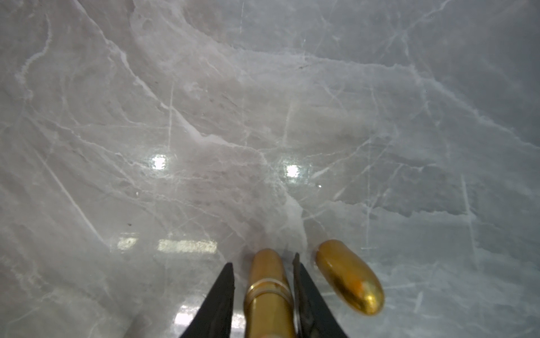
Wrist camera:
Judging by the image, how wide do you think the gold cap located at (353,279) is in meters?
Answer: 0.02
